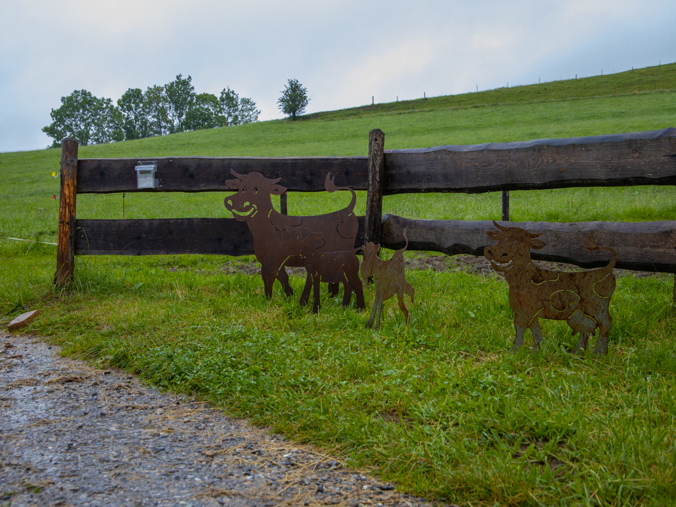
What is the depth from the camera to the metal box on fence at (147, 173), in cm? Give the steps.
Edge pixels: (145, 161), (145, 188)
Real size across the view ≈ 32.6 cm
Size in the image = 188 - 161 = 27 px
Focal length ≈ 490 px
Distance = focal length × real size / size in the image = 490 × 32.6 / 27 = 591.6 cm
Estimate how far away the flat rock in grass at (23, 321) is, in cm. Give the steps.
Edge pixels: (7, 328), (39, 312)
Real size across the view ≈ 35.4 cm
Size in the image = √((39 - 7)² + (328 - 312)²) = 36 px
Distance = focal length × real size / size in the image = 490 × 35.4 / 36 = 481.8 cm
